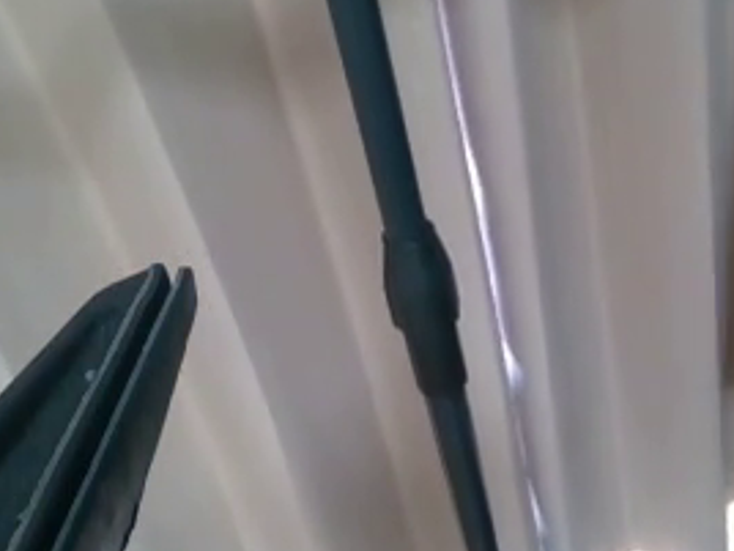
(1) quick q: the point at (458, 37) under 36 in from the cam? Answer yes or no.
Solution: Yes.
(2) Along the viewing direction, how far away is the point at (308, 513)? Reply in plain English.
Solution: The point at (308, 513) lies at roughly 30.5 in from the camera.
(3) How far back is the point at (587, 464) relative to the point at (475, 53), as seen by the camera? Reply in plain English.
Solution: The point at (587, 464) sits deeper in the scene than the point at (475, 53), by 9.9 in.
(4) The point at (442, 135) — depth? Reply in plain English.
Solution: Looking through the camera, the point at (442, 135) is about 23.0 in away.
